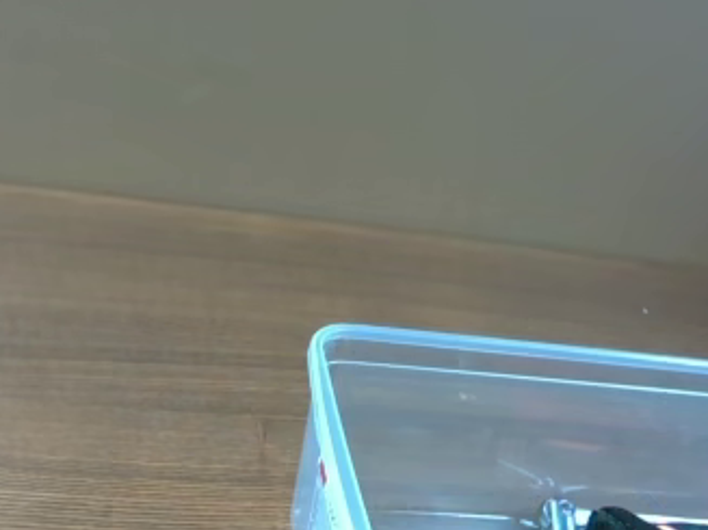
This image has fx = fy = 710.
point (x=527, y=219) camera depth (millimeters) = 697
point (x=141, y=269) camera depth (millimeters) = 487
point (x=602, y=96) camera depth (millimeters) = 652
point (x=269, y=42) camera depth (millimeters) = 560
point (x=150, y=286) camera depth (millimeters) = 469
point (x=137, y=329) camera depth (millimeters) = 421
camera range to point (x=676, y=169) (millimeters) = 707
